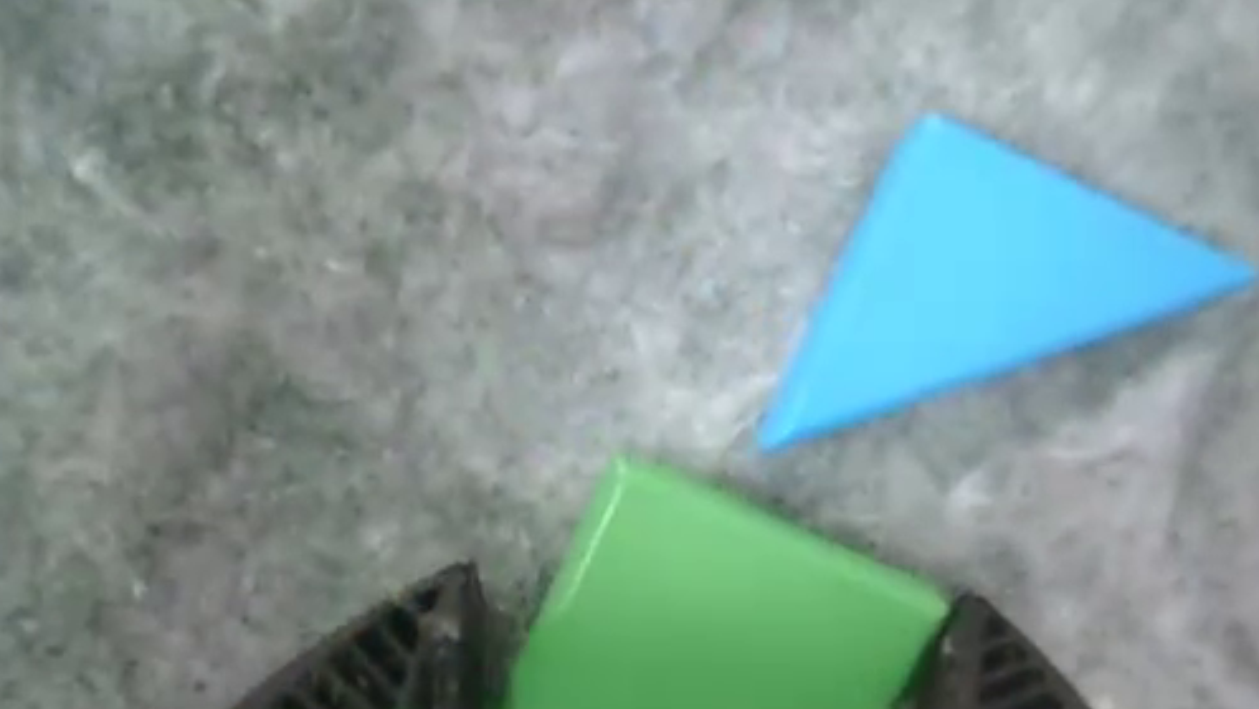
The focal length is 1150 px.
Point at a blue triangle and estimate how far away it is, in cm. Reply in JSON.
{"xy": [984, 274], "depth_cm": 11.2}
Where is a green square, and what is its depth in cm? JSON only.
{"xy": [718, 674], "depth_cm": 11.8}
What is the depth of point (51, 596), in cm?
13.1
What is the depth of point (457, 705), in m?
0.11
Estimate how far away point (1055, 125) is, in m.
0.11
